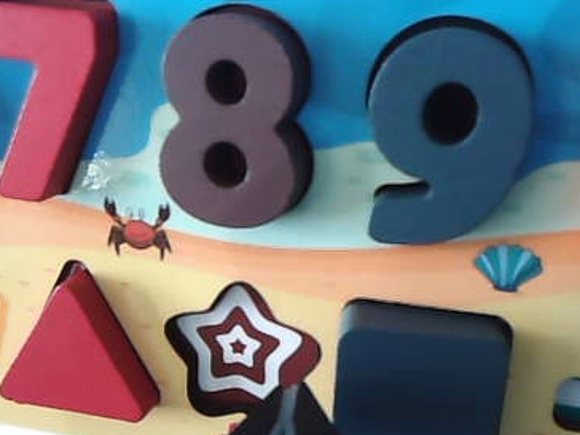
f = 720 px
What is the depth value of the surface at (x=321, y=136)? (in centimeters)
Approximately 13.2 cm
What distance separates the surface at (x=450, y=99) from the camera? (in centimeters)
Approximately 12.5 cm
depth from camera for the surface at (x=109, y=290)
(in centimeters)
Approximately 15.4 cm
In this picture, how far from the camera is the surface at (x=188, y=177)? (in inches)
Approximately 5.3 in
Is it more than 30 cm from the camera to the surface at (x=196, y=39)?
No
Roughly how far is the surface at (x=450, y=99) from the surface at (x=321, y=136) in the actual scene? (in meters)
Approximately 0.024 m
